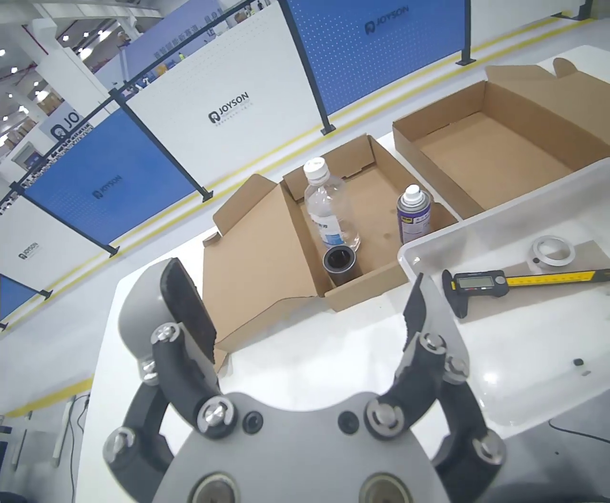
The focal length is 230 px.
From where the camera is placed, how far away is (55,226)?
2.564 meters

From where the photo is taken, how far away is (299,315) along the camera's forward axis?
1.302 ft

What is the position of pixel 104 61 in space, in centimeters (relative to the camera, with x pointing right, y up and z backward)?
(-176.9, 180.8, -184.4)

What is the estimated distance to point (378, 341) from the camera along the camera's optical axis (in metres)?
0.327

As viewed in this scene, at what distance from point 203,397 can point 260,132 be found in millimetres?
2563

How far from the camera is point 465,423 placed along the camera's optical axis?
6.7 cm

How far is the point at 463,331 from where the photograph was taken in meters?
0.291

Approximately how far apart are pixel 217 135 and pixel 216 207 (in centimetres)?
69.2

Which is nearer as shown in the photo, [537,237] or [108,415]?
[537,237]

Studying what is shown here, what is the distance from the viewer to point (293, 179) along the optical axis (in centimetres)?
51.6

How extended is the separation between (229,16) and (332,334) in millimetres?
2449

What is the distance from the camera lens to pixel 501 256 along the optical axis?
0.317 meters

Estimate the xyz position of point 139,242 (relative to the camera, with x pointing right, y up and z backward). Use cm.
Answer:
(-197.5, 24.1, -273.5)

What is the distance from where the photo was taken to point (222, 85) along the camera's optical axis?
6.105ft

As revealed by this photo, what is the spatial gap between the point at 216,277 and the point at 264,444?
49.1cm

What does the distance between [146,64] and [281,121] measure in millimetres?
1254

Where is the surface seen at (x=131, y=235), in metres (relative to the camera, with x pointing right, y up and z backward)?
(-2.183, 0.346, -2.859)

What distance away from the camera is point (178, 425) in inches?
14.84

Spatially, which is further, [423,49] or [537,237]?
[423,49]

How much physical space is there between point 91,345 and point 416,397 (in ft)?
9.585

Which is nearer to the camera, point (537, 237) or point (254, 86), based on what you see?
point (537, 237)

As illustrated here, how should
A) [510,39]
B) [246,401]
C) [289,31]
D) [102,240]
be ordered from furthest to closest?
1. [102,240]
2. [510,39]
3. [289,31]
4. [246,401]

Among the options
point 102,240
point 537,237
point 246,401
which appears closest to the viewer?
point 246,401
